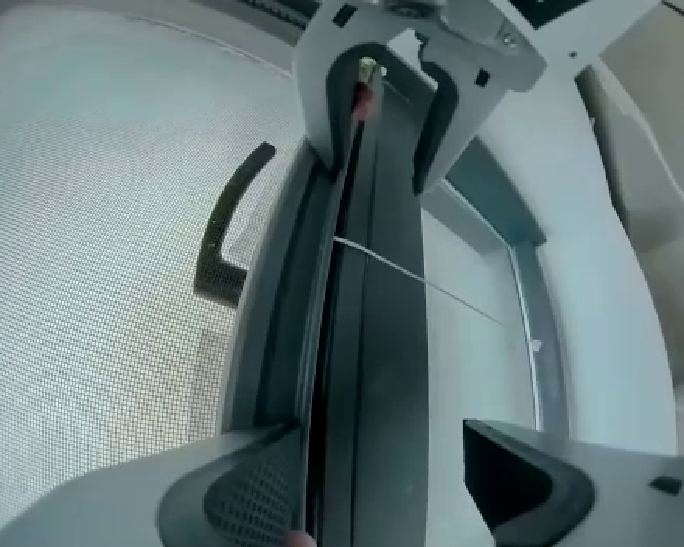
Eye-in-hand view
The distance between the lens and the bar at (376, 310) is 150 mm.
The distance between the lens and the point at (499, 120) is 396 mm.
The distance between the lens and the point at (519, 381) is 438 mm.
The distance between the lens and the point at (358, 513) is 85 mm.
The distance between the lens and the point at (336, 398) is 103 mm.
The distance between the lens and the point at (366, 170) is 190 mm.
